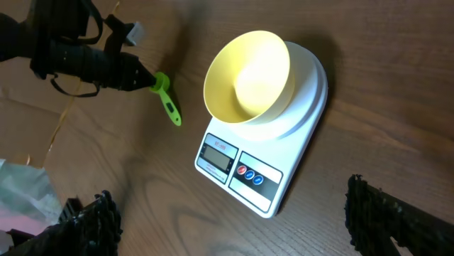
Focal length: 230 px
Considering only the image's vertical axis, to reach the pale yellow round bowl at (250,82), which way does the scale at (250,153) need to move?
up
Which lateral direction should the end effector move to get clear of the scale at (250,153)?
left
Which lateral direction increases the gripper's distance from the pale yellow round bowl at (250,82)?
left
